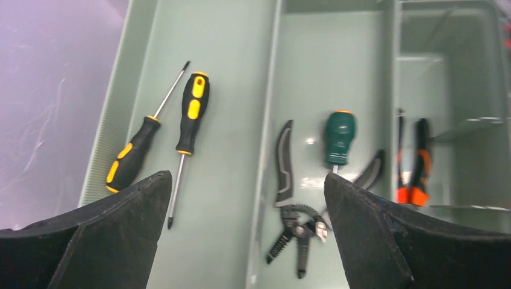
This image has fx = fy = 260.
Question: Lateral offset, tool tip to the black-and-yellow screwdriver at (126, 165)?
Answer: Left 11.9 centimeters.

Question: Q: lateral offset of the green-handled screwdriver at (341, 126) from the end effector's fingertips.
Answer: Right 10.0 centimeters.

Question: How far does the hand need to go straight ahead to be even with the small screwdriver at (196, 94)?
Answer: About 12.5 centimeters.

Question: How far must the jaws travel forward to reach the level of the black-and-yellow screwdriver at (126, 165)?
Answer: About 6.7 centimeters.

Question: Verify: TCP axis passes within 3 centimeters of the small screwdriver at (196, 94).
Answer: No.

Question: How far must the end effector move forward until its tips are level with the green-handled screwdriver at (341, 126)?
Answer: About 11.4 centimeters.

